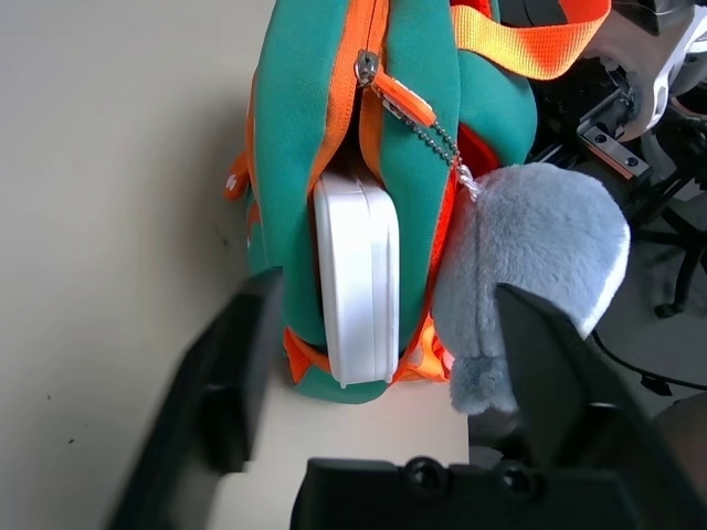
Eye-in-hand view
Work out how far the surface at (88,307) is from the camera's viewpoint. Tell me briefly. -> The depth of the surface at (88,307) is 31.3 centimeters.
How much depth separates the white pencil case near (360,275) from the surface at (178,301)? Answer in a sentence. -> The offset in depth of the surface at (178,301) relative to the white pencil case near (360,275) is 16.2 centimeters.
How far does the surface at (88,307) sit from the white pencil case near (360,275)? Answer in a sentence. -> From the white pencil case near (360,275) to the surface at (88,307) it is 24.0 centimeters.
